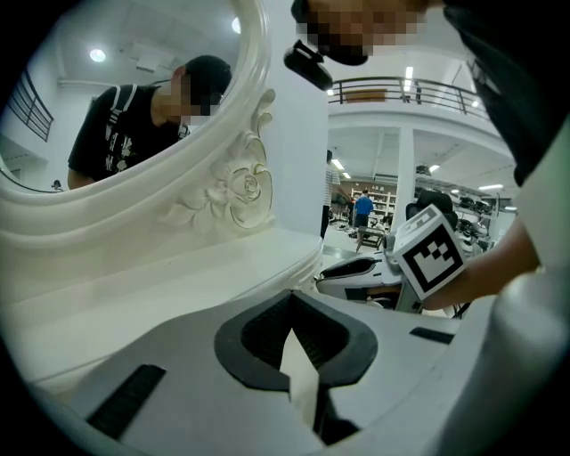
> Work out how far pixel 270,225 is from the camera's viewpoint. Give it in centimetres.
31.7
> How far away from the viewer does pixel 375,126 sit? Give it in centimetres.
175.2
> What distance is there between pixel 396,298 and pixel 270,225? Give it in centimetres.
27.6
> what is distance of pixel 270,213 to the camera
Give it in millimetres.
306
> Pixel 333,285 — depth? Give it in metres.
0.170
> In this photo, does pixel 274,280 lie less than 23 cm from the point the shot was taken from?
yes
